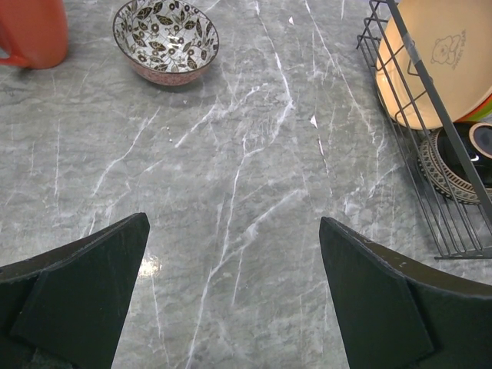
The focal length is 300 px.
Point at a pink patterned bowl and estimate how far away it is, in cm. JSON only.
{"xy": [167, 40], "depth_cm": 38.7}
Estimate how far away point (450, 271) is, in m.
0.390
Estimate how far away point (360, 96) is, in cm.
47.0
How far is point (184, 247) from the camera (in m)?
0.310
